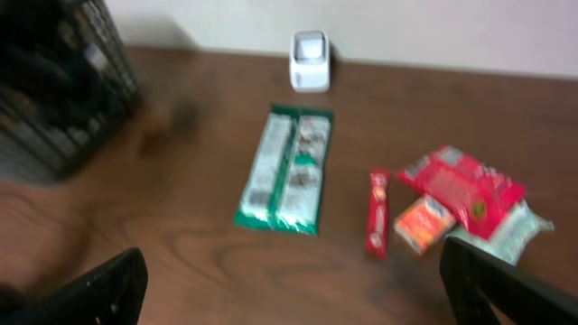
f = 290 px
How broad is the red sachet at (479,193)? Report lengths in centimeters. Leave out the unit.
8.7

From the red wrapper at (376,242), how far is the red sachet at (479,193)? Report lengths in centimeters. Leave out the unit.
16.4

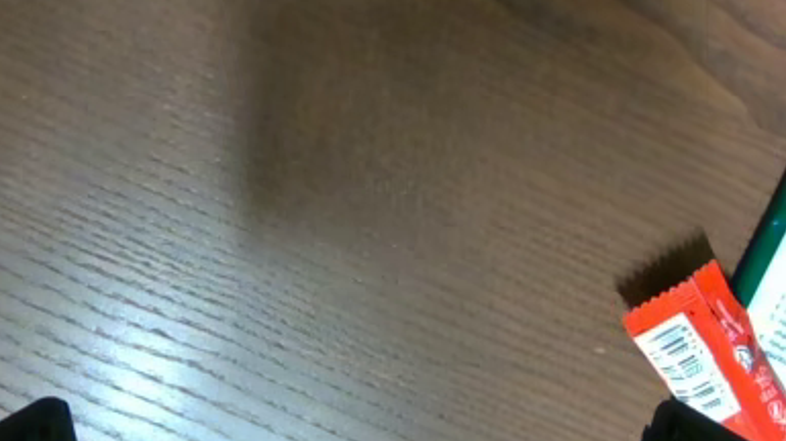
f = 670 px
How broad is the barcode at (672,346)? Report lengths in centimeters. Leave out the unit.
1.5

